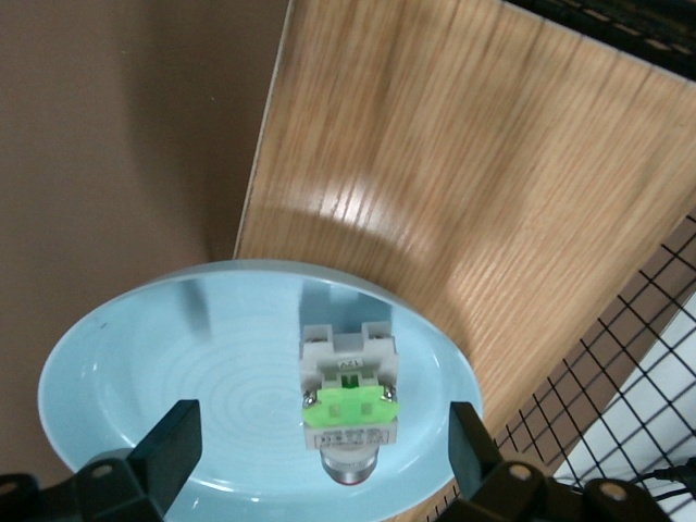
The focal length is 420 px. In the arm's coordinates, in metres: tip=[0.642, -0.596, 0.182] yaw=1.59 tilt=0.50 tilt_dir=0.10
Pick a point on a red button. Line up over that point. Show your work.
Red button: pixel (349, 409)
Where the gripper would land: (324, 425)
Gap right in the picture ≈ 0.009 m
Gap up in the picture ≈ 0.012 m
Picture right, in the arm's axes = (cos(yaw), sin(yaw)) = (cos(1.59), sin(1.59)) = (-0.019, 1.000)
Picture up, in the arm's axes = (-sin(yaw), cos(yaw)) = (-1.000, -0.019)
Move = gap right × picture right + gap up × picture up = 0.009 × (-0.019, 1.000) + 0.012 × (-1.000, -0.019) = (-0.012, 0.009) m
Goal = tip + move = (0.642, -0.596) + (-0.012, 0.009) = (0.630, -0.587) m
Distance to move = √((-0.012)² + 0.009²) = 0.015 m
Lined up before the move (within 0.02 m)? 0.015 < 0.02, so yes
